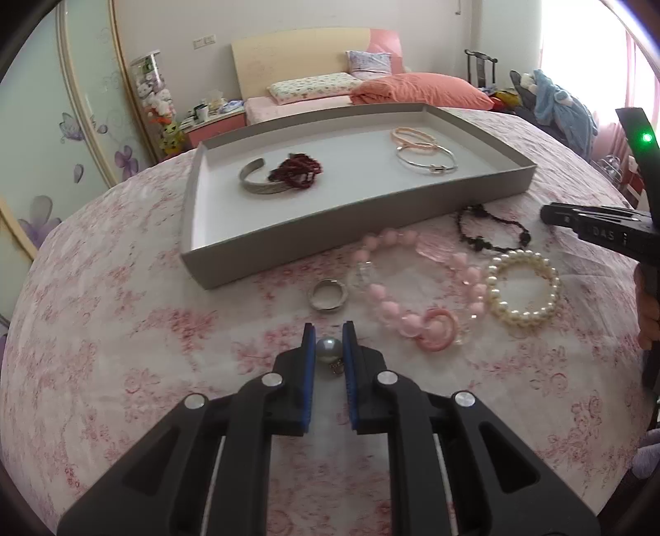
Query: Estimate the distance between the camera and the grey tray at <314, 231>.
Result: 0.15 m
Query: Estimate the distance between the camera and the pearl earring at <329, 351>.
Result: 0.12 m
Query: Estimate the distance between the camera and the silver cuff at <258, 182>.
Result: 0.23 m
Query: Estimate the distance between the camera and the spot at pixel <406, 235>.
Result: 0.16 m
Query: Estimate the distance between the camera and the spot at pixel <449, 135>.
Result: 0.29 m
